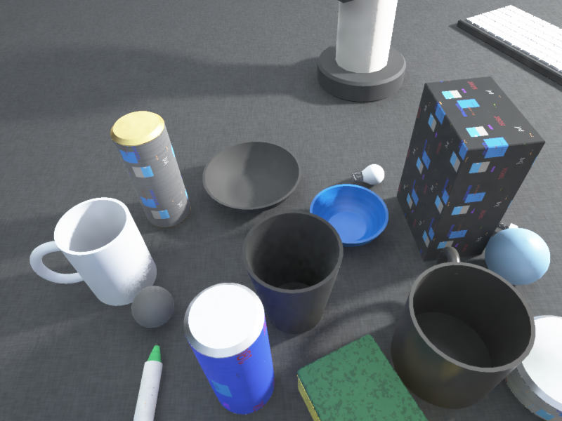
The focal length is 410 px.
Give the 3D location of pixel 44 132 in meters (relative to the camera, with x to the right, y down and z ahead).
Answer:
(-0.359, -0.118, 0.623)

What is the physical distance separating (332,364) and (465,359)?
129 millimetres

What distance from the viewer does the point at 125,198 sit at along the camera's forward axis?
525 millimetres

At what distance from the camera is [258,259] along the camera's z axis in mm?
375

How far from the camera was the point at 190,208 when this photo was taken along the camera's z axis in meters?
0.500

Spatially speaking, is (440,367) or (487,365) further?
(487,365)

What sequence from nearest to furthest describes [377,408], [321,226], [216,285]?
[216,285] → [377,408] → [321,226]

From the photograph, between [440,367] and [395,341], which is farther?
[395,341]

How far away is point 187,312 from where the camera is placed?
0.887ft

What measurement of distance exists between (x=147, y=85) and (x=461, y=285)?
58.4 cm

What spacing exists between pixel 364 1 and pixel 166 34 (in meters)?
0.438

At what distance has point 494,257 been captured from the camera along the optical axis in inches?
15.76

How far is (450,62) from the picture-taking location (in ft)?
2.308

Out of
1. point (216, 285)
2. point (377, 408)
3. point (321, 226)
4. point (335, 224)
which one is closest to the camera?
point (216, 285)

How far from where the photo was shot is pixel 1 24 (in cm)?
88.0

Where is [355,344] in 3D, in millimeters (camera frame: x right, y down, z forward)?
(63, 113, 346)

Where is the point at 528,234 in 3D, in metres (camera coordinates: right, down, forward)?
(0.238, 0.023, 0.394)

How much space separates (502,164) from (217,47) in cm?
59.4

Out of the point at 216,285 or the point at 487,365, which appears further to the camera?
the point at 487,365

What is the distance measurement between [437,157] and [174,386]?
1.042 feet

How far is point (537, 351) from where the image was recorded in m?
0.341

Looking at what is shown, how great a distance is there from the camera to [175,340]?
0.397 meters

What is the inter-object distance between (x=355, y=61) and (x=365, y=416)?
492 millimetres
